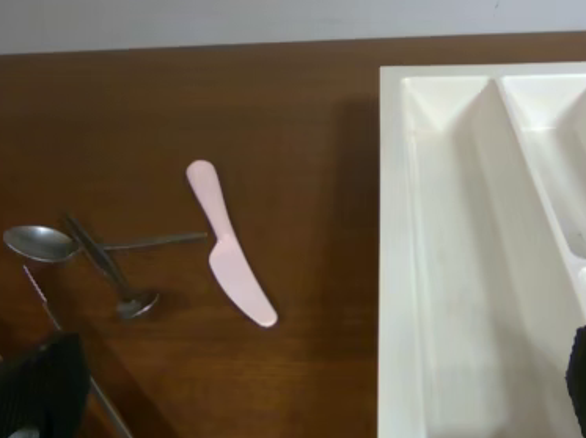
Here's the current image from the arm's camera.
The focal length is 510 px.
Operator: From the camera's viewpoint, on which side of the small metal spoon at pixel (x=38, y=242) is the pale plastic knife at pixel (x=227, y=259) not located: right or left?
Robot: Left.
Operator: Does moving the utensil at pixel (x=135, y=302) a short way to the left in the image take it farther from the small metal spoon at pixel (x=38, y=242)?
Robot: No.
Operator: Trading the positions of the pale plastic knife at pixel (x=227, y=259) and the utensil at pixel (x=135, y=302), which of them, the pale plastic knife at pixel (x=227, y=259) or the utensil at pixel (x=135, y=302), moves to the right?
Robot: The utensil.
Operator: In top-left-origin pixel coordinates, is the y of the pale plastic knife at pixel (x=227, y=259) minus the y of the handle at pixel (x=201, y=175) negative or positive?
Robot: Positive.
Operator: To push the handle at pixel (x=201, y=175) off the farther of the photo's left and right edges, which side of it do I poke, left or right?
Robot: Left.
